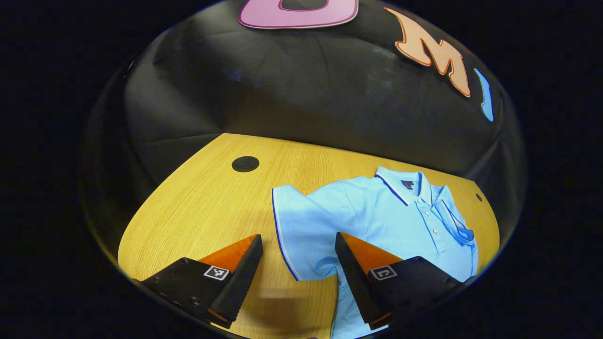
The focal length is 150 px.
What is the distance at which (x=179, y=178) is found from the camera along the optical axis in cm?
21.5

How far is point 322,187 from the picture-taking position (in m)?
0.241

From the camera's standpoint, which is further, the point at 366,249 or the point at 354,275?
the point at 366,249

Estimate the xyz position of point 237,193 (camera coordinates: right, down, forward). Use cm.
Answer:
(-9.7, 3.4, 21.2)

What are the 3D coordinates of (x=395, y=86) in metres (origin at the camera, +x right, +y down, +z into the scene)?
(0.214, -0.222, 0.236)

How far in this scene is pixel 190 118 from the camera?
30.5 cm

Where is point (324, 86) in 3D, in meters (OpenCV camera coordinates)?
(0.050, -0.207, 0.267)

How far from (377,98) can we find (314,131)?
179 millimetres

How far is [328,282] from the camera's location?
0.117 meters

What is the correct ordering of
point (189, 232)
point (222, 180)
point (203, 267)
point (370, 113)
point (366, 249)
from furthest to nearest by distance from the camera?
point (370, 113), point (222, 180), point (189, 232), point (366, 249), point (203, 267)

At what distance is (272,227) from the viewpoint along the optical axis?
0.172 meters

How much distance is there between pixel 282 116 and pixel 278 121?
1.9 centimetres

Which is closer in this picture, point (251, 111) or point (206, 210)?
point (206, 210)

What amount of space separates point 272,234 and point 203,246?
8.9 centimetres

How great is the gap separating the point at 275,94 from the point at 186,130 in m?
0.278

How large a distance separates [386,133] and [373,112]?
7.0 centimetres

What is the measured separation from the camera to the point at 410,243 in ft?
0.508

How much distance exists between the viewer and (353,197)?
0.752 feet

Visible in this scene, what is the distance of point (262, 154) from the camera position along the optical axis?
1.030 ft

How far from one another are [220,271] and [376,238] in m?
0.185

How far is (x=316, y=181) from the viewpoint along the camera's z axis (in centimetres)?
25.9

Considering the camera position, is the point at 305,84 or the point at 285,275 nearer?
the point at 285,275

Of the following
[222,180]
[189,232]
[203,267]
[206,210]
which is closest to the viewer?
[203,267]
